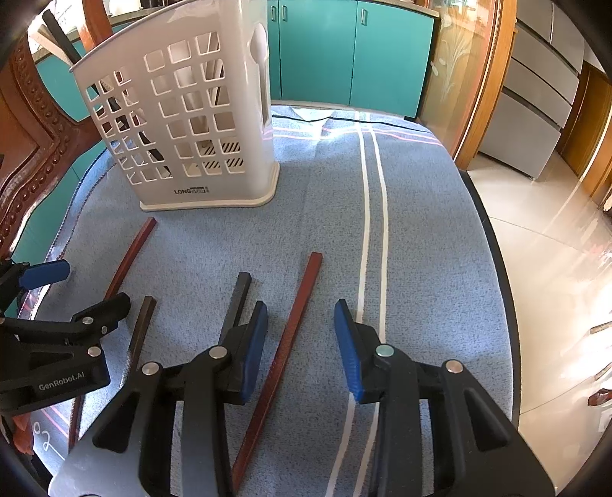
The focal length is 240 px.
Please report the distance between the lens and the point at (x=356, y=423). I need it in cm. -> Somewhere near 8.7 centimetres.
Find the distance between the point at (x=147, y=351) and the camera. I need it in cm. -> It's 11.0 centimetres away.
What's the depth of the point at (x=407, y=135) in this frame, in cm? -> Around 22.0 centimetres.
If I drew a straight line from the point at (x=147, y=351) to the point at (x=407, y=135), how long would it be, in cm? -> About 30.2 centimetres, straight-line.
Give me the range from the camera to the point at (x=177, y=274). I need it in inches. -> 5.6 inches or so.
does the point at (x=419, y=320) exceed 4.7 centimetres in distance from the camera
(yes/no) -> yes
